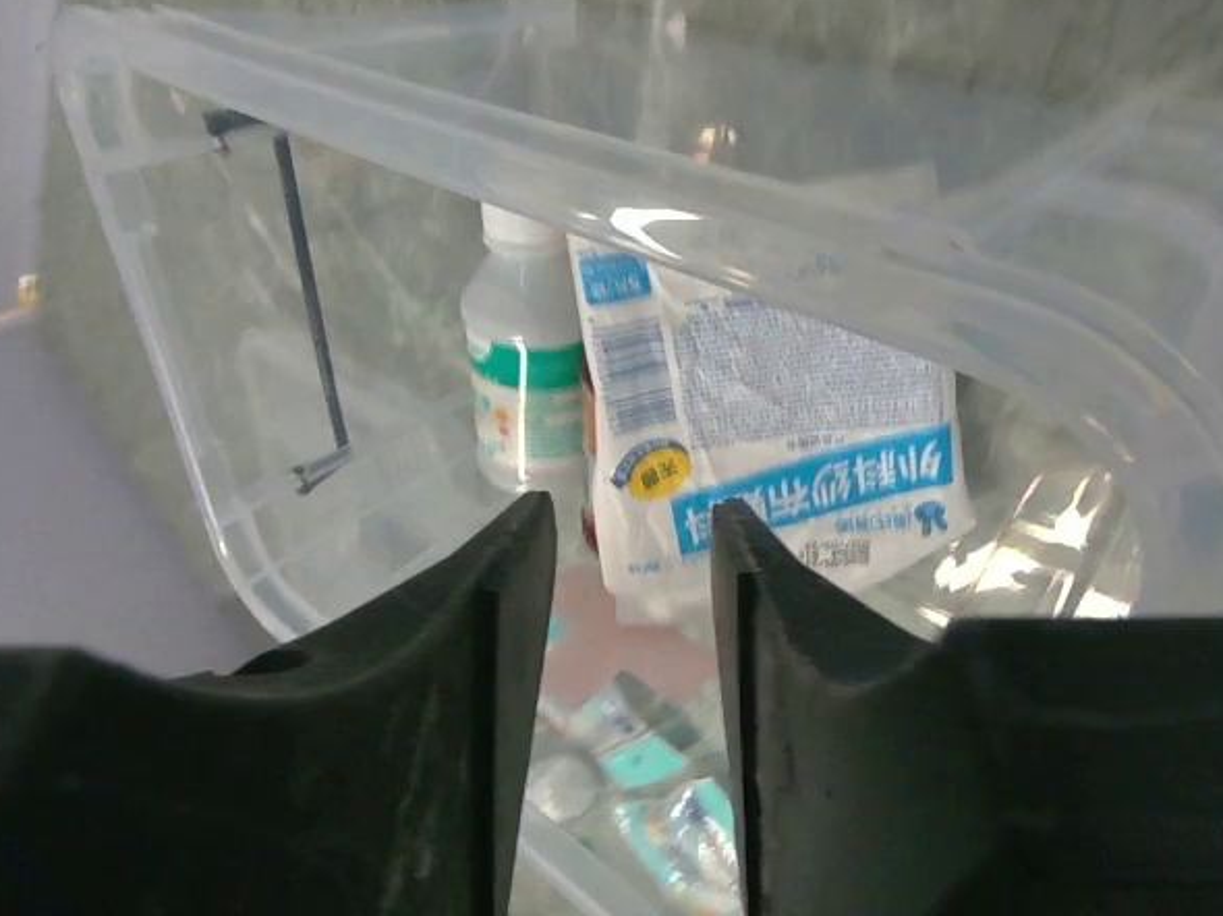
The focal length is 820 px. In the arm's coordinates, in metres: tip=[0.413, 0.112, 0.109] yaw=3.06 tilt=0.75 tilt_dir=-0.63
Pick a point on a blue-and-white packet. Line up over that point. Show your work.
Blue-and-white packet: pixel (794, 461)
Spot straight below the gripper: (812, 386)
Gap right in the image ≈ 0.000 m
Gap up in the image ≈ -0.020 m
Image right, in the arm's axes = (cos(yaw), sin(yaw)) = (cos(3.06), sin(3.06)) = (-0.997, 0.082)
Image up, in the arm's axes = (-sin(yaw), cos(yaw)) = (-0.082, -0.997)
Move = gap right × image right + gap up × image up = 0.000 × (-0.997, 0.082) + (-0.020) × (-0.082, -0.997) = (0.002, 0.020) m
Target = tip + move = (0.413, 0.112) + (0.002, 0.020) = (0.415, 0.132) m
Length of the move = √(0.002² + 0.020²) = 0.02010 m
Already lined up (within 0.02 m)? 0.02010 ≥ 0.02, so no
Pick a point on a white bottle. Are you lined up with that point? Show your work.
White bottle: pixel (521, 365)
Spot straight below the gripper: (812, 386)
Gap right in the image ≈ -0.089 m
Gap up in the image ≈ -0.018 m (measured in the arm's xy plane; from this camera angle, the point appears above the landing spot)
Image right, in the arm's axes = (cos(yaw), sin(yaw)) = (cos(3.06), sin(3.06)) = (-0.997, 0.082)
Image up, in the arm's axes = (-sin(yaw), cos(yaw)) = (-0.082, -0.997)
Move = gap right × image right + gap up × image up = -0.089 × (-0.997, 0.082) + (-0.018) × (-0.082, -0.997) = (0.090, 0.011) m
Target = tip + move = (0.413, 0.112) + (0.090, 0.011) = (0.503, 0.123) m
Length of the move = √(0.090² + 0.011²) = 0.091 m
Lined up (within 0.02 m)? 0.091 ≥ 0.02, so no
